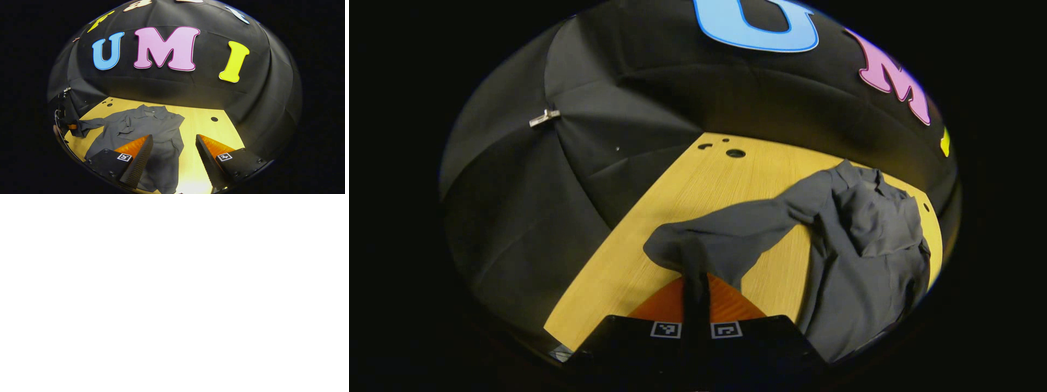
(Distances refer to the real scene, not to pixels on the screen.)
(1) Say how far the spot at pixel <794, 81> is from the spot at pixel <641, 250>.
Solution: About 535 mm apart.
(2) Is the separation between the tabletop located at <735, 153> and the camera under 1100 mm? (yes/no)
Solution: yes
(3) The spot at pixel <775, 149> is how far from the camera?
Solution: 475 mm or so.
